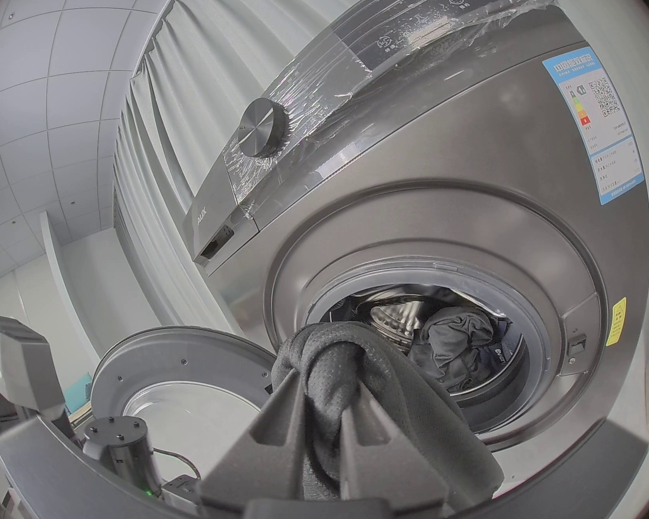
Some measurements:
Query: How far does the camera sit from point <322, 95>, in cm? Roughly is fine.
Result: About 14 centimetres
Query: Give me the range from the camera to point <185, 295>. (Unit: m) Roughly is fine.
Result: About 1.34 metres
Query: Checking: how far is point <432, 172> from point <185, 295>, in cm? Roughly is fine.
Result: About 168 centimetres
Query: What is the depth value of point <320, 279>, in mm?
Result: About 240 millimetres
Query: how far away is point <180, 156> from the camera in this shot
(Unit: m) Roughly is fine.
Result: About 1.05 metres
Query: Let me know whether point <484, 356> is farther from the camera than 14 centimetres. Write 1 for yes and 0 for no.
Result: 1
